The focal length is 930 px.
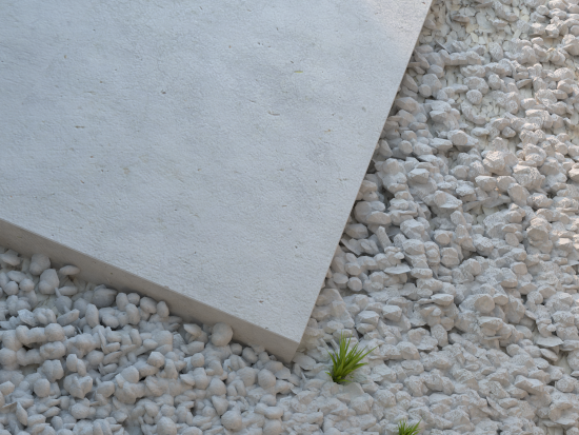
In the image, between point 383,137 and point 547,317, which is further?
point 383,137

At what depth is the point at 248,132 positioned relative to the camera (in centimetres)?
220

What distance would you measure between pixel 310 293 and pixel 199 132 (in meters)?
0.47

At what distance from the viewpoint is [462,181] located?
2.37 meters

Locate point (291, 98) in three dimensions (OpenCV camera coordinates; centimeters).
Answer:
(0, -29, 228)

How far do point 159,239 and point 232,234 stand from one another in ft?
0.52

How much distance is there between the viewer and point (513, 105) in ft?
8.40

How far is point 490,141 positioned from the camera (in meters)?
2.50

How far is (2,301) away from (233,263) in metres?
0.49

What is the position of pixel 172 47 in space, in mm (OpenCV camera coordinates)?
(-285, -411, 2290)

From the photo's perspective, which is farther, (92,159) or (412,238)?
(412,238)

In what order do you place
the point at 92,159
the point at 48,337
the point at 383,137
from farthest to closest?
the point at 383,137 > the point at 92,159 > the point at 48,337

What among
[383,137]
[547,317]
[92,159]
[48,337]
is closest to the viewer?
[48,337]

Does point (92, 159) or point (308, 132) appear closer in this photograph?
point (92, 159)

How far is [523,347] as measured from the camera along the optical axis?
2143mm

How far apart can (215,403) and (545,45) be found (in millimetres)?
1535

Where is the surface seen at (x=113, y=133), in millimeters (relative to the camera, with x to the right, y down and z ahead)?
(-397, -189, 2119)

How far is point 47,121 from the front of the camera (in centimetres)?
210

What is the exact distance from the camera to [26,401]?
5.96 feet

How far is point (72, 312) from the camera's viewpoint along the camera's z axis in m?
1.92

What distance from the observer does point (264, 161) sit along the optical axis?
2165mm

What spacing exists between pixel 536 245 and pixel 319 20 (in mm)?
807

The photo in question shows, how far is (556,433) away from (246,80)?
1.11 metres
